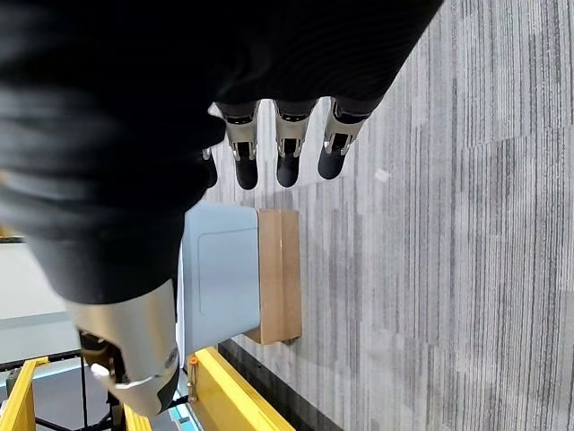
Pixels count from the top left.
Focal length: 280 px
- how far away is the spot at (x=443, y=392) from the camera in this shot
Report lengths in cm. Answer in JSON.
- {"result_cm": 62.6}
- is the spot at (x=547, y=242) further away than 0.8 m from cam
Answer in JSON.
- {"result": false}
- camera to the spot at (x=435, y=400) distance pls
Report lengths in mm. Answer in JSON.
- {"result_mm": 639}
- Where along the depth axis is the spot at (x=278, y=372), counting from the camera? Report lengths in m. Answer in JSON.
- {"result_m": 1.124}
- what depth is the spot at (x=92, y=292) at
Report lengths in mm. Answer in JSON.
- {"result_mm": 65}
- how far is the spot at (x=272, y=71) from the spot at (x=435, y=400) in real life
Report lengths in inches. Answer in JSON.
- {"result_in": 31.3}
